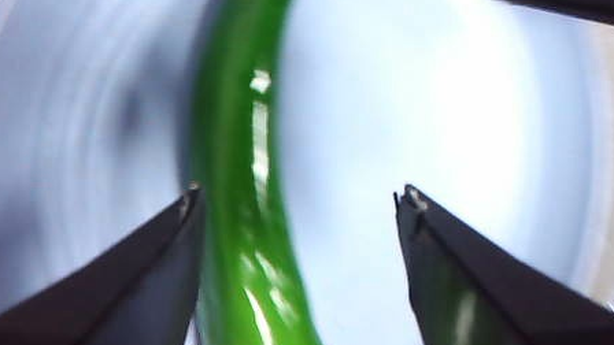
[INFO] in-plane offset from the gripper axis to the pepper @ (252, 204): left 0.015 m, down 0.028 m
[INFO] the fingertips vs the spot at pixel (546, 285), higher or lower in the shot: higher
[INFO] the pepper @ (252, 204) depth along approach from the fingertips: 0.046 m
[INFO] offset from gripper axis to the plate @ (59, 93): left 0.071 m, up 0.004 m
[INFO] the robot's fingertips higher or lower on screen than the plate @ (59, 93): lower
